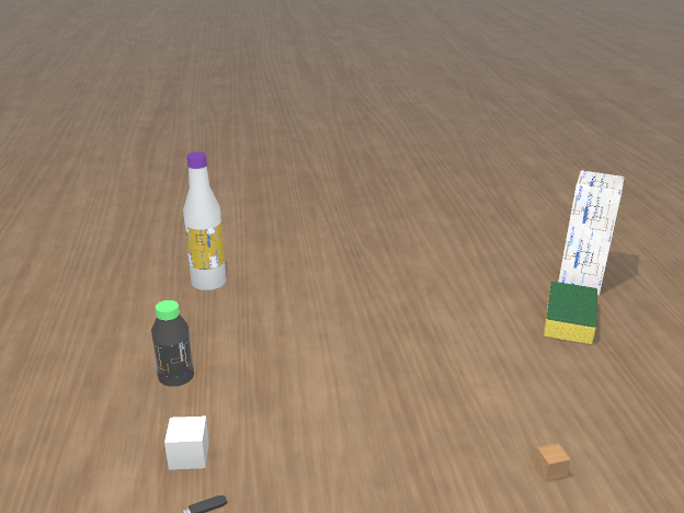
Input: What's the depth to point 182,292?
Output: ~1.219 meters
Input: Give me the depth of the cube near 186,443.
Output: ~0.842 meters
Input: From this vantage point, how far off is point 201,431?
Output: ~0.856 meters
